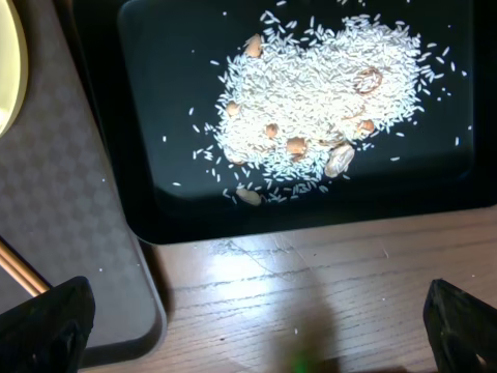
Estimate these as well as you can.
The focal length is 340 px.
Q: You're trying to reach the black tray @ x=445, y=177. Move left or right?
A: With the gripper as reference, the black tray @ x=445, y=177 sits to the right.
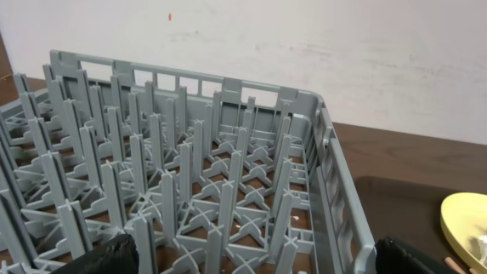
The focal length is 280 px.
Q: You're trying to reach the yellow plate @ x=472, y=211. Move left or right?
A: With the gripper as reference, the yellow plate @ x=472, y=211 sits to the right.
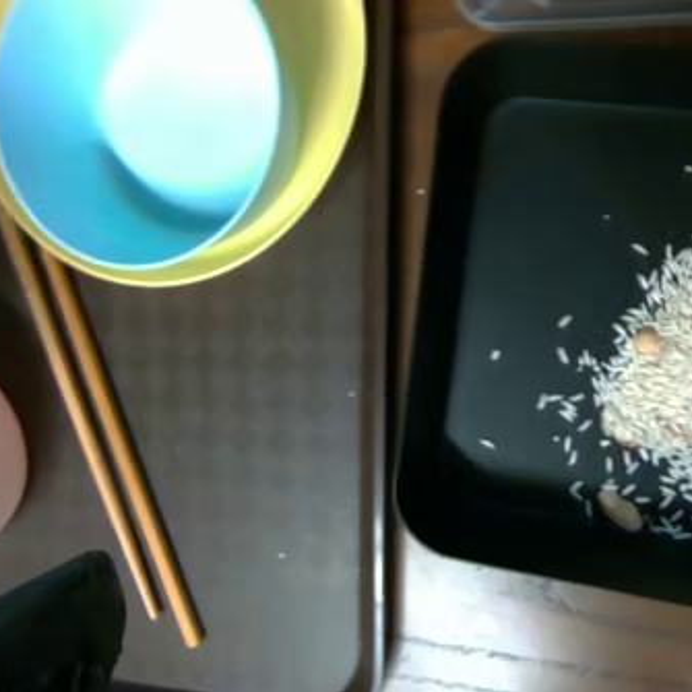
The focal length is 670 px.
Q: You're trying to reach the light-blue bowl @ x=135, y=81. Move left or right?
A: With the gripper as reference, the light-blue bowl @ x=135, y=81 sits to the left.
